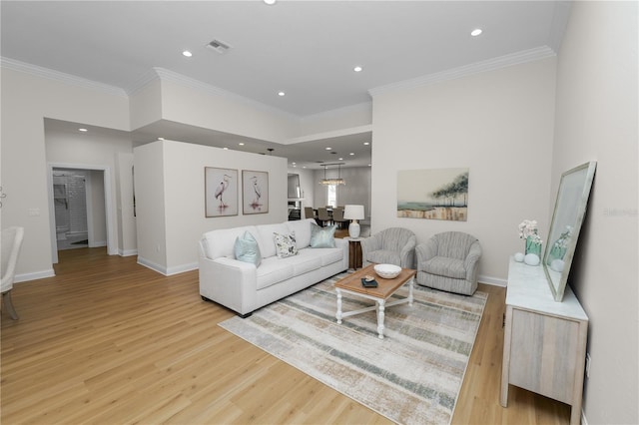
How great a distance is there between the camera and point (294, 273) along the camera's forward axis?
3652 millimetres

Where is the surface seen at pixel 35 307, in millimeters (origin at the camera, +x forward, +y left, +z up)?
(3367, 3513, -1179)

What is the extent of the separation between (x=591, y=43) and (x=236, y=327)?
3.95 metres

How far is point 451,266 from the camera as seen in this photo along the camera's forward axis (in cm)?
376

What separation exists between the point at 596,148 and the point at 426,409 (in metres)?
2.09

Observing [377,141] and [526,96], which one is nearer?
[526,96]

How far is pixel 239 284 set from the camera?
306cm

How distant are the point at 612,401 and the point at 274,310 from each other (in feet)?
9.18

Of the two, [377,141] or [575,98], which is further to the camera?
[377,141]

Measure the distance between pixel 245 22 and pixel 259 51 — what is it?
0.66 m

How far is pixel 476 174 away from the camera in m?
4.24

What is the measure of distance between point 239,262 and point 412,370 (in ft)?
6.94

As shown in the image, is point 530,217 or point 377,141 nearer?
point 530,217

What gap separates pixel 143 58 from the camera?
13.2 feet

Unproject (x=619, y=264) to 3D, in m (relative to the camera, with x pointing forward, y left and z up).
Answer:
(1.35, -1.49, -0.26)

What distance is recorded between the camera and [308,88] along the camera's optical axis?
5.17 m

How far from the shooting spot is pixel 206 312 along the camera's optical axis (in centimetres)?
327

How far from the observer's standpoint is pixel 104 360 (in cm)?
234

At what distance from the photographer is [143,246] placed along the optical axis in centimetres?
539

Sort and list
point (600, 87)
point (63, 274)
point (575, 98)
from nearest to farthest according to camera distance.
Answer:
1. point (600, 87)
2. point (575, 98)
3. point (63, 274)

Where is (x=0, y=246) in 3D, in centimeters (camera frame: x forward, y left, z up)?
(292, 342, -37)

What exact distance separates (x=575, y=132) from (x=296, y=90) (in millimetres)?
4267

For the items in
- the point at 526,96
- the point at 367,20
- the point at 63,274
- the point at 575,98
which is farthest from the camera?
the point at 63,274
